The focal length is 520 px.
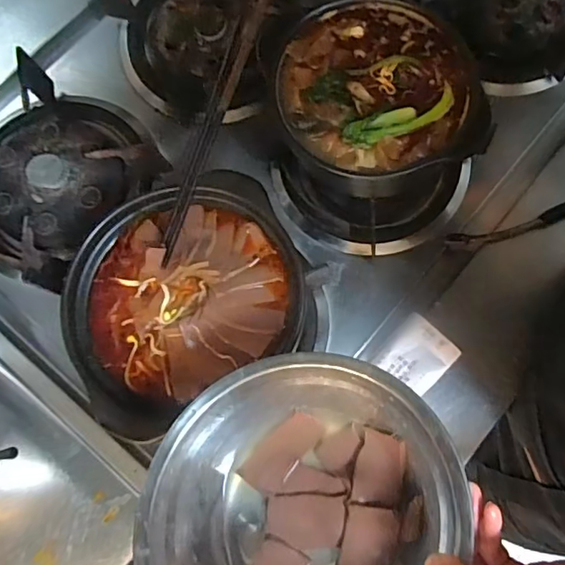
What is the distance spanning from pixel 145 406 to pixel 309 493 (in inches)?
6.27

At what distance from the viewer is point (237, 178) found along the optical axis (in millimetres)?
465

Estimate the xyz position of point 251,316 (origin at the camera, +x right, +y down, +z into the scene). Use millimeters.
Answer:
(-22, 30, 444)

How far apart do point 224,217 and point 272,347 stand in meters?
0.126

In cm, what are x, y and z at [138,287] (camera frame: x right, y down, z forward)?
(-11.9, 0.5, 46.9)

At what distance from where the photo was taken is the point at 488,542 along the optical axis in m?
0.284

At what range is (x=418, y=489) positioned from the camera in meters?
0.329

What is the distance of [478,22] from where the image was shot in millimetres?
563

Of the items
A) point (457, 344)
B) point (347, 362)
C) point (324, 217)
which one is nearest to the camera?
point (347, 362)

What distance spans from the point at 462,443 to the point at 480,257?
196 millimetres

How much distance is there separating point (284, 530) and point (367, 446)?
77mm

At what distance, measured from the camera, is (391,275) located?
1.779 ft

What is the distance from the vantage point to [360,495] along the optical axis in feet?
1.099

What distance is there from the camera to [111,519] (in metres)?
0.537

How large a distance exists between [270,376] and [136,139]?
0.398 m

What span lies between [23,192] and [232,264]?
0.914ft

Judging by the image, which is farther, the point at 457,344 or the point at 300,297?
the point at 457,344

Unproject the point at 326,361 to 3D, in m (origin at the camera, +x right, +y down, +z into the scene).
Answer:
(0.031, 0.053, 0.339)

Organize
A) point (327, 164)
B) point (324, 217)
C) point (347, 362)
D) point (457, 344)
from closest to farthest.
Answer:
point (347, 362), point (327, 164), point (457, 344), point (324, 217)

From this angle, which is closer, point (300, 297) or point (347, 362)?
point (347, 362)

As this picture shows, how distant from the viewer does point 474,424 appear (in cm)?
49.1

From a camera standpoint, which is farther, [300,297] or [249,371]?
[300,297]

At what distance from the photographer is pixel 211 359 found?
0.439 metres
